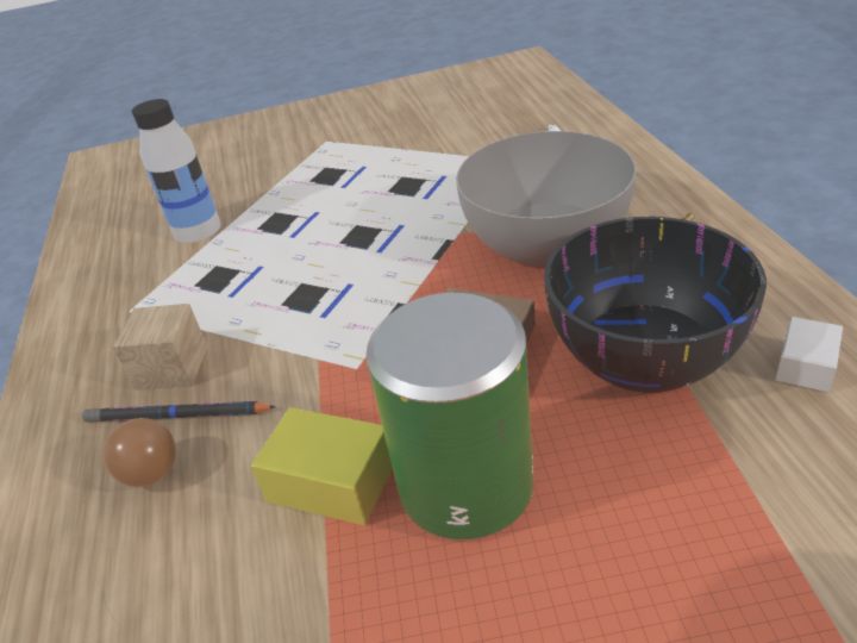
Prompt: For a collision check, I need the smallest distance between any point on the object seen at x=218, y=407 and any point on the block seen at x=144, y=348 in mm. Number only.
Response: 22

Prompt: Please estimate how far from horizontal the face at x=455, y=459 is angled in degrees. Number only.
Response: 90

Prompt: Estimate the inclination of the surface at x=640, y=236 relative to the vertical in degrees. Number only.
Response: 7

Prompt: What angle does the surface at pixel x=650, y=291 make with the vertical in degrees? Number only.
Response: 34

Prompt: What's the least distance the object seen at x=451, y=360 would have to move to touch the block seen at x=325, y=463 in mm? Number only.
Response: 8

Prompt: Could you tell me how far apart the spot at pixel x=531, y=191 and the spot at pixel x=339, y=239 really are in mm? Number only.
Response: 166

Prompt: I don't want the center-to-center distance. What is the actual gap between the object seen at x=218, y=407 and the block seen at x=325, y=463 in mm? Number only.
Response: 36

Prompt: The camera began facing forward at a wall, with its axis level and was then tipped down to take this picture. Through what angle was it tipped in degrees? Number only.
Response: 39

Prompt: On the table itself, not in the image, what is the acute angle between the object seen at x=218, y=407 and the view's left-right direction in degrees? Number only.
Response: 3

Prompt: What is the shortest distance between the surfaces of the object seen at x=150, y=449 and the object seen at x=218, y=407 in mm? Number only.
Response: 26

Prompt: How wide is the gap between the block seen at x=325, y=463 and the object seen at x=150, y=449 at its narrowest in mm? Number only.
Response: 60

